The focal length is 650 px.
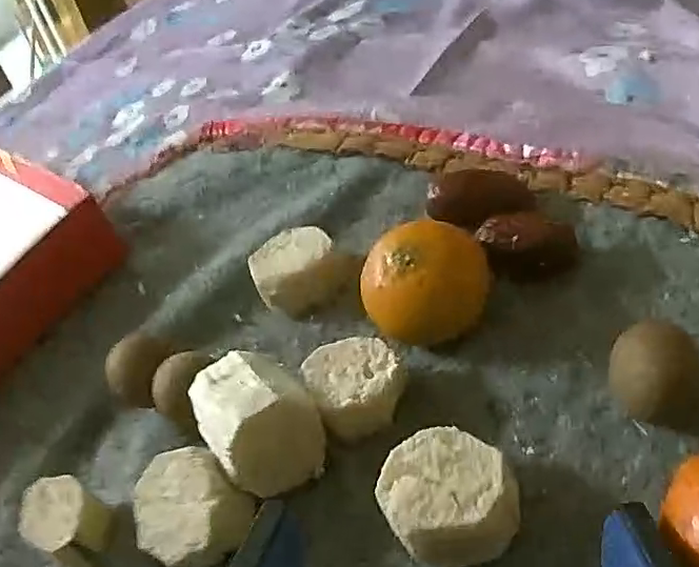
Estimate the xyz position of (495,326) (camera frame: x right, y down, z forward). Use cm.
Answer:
(3.9, 1.1, 17.1)

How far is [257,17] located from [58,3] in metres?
1.97

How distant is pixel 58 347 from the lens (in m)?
0.22

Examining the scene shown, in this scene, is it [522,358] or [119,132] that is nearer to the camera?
[522,358]

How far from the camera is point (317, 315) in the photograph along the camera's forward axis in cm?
19.4

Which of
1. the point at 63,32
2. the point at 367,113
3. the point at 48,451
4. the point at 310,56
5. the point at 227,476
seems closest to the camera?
the point at 227,476

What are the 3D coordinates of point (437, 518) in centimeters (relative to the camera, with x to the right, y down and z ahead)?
(1.7, 4.6, 12.0)

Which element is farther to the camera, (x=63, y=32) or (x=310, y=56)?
(x=63, y=32)

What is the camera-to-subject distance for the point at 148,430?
181mm

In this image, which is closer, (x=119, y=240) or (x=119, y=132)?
(x=119, y=240)

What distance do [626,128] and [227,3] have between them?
0.38 m

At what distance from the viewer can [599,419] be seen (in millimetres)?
143

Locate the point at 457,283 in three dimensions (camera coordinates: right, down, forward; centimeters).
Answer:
(2.7, 0.0, 15.9)

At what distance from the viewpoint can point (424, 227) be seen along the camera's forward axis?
16.6 centimetres

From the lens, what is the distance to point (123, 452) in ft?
0.58

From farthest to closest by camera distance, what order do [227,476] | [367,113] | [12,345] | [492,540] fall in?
1. [367,113]
2. [12,345]
3. [227,476]
4. [492,540]

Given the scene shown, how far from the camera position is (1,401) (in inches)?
8.27

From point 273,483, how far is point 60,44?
232.1 centimetres

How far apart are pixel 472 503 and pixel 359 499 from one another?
0.04 metres

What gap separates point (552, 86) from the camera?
250mm

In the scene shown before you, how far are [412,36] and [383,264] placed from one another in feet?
0.69

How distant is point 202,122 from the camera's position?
32.2cm

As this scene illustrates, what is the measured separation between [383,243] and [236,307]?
6.1cm
